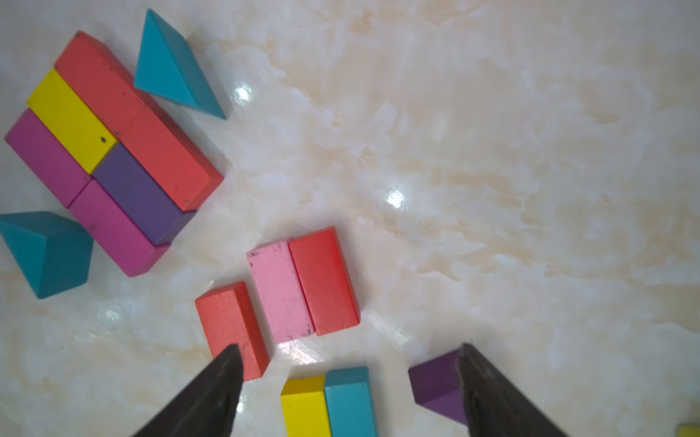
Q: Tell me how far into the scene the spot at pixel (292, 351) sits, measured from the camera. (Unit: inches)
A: Around 7.5 in.
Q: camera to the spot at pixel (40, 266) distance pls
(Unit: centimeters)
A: It's 16.1 cm away.
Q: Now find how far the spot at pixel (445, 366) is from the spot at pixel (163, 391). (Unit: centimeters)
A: Best guess: 20.7 cm.
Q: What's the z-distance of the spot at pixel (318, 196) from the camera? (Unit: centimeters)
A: Approximately 17.6 cm.
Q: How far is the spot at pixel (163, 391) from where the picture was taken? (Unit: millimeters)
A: About 198 mm.
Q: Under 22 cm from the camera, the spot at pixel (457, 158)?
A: yep
